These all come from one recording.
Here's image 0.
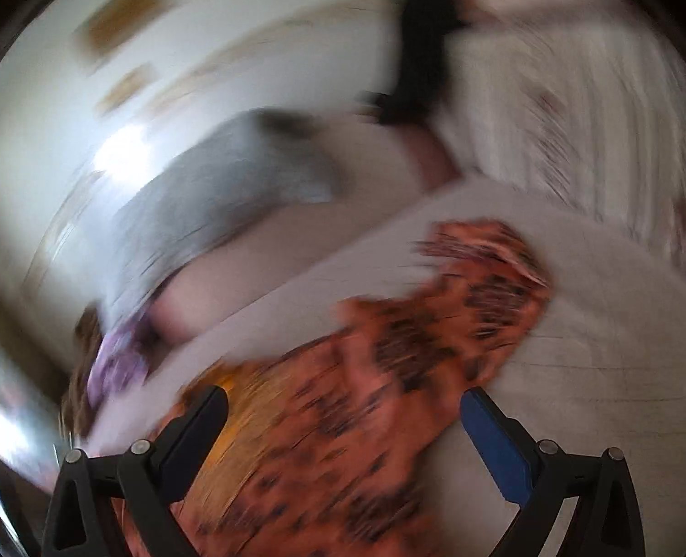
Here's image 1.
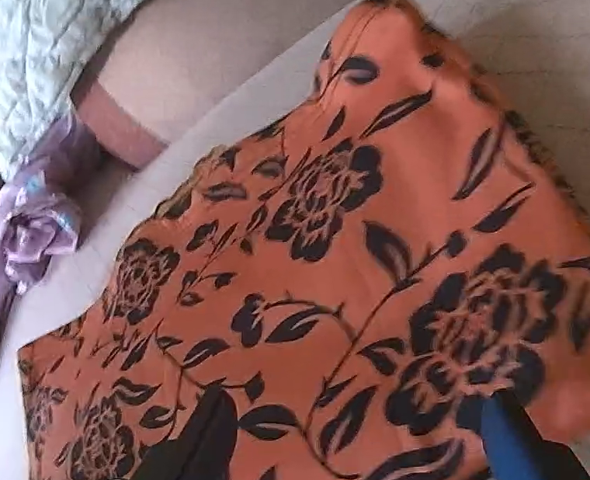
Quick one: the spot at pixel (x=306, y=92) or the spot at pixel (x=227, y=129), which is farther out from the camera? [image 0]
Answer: spot at pixel (x=306, y=92)
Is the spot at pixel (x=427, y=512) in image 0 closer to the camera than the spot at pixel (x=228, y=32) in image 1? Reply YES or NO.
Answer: YES
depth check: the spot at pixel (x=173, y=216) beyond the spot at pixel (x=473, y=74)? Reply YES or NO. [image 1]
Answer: YES
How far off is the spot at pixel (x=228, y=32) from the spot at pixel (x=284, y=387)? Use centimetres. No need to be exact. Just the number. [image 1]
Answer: 43
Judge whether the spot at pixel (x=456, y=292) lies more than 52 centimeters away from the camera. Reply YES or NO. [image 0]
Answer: NO
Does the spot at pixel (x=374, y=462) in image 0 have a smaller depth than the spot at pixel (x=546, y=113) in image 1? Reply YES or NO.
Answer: YES
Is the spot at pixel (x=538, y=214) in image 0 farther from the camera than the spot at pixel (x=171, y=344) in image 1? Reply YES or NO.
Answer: YES
